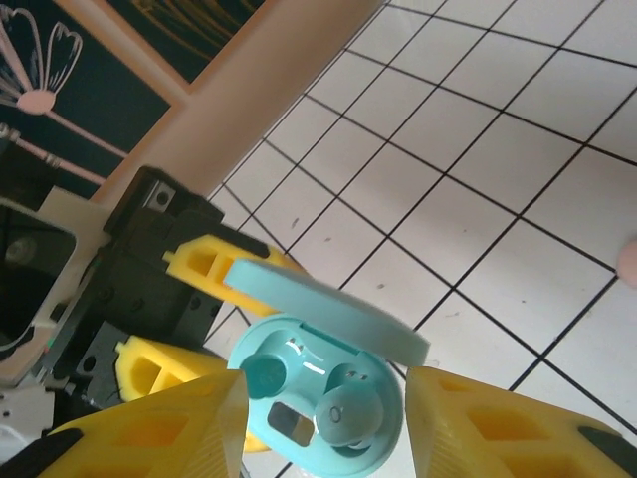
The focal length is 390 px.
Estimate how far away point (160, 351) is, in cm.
14.0
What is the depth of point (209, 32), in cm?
59.4
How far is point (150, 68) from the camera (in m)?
0.574
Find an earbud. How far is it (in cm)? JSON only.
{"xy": [348, 417], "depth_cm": 10.4}
